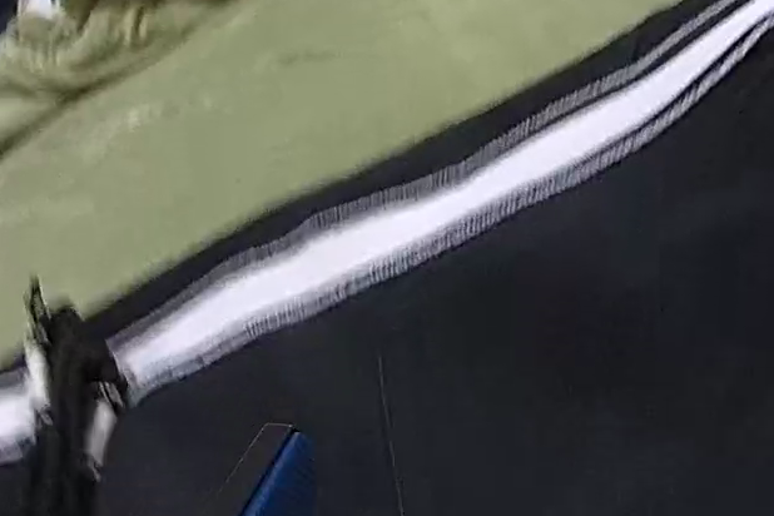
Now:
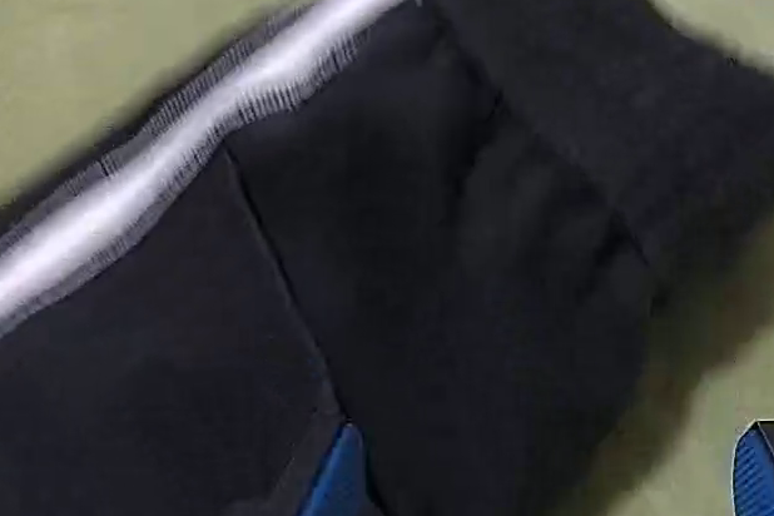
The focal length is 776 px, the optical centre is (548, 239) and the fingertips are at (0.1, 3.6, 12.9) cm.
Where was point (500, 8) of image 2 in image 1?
out of view
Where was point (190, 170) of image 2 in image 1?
[724, 65]
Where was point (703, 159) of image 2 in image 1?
out of view
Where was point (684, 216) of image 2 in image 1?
out of view
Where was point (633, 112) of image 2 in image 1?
out of view
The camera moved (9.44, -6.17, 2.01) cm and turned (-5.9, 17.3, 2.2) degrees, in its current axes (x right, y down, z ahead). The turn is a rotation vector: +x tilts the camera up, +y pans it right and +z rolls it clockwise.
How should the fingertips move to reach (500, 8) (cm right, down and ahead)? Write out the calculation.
Match in image 1: out of view, so can't triangulate
Depth by eye ≈ 19.7 cm
Right of the camera ≈ -1.3 cm
Down from the camera ≈ -6.1 cm
From the fingertips = (right, down, depth) − fingertips = (-1.3, -6.1, 19.7) − (0.1, 3.6, 12.9) = (-1.4, -9.7, 6.8) cm
Between the fingers? no
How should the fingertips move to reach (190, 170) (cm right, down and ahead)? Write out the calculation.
Match in image 1: (724, 65)
Lens distortion: too large to triangulate
Depth by eye ≈ 21.6 cm
Right of the camera ≈ -10.8 cm
Down from the camera ≈ -2.1 cm
From the fingertips = (right, down, depth) − fingertips = (-10.8, -2.1, 21.6) − (0.1, 3.6, 12.9) = (-10.9, -5.7, 8.7) cm
Between the fingers? no
